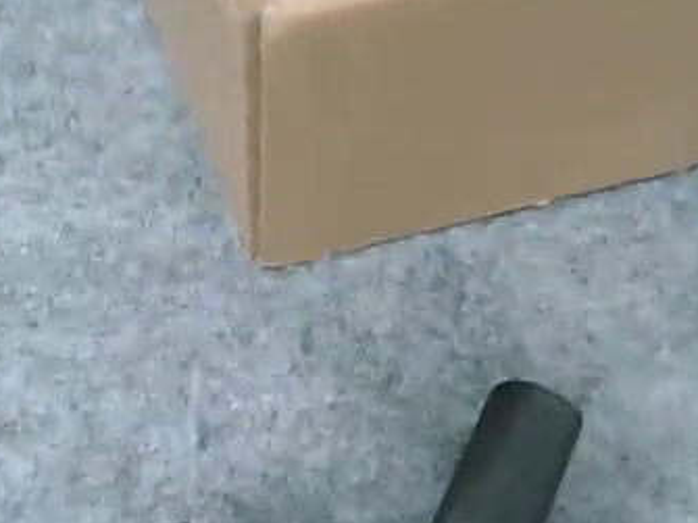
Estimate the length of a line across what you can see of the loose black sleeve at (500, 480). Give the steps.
Physical size ≈ 1.8 cm
Edges: (456, 462), (552, 503)
Size in pixels = sqrt((552 - 456)^2 + (503 - 462)^2) = 104 px
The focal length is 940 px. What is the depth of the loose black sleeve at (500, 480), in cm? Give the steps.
Depth = focal length * physical size / size in pixels = 940 * 1.8 / 104 = 16.3 cm
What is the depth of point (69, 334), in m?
0.196
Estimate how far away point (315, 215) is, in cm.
19.2
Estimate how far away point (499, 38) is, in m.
0.164
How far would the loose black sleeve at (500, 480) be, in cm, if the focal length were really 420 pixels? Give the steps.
Depth = focal length * physical size / size in pixels = 420 * 1.8 / 104 = 7.3 cm
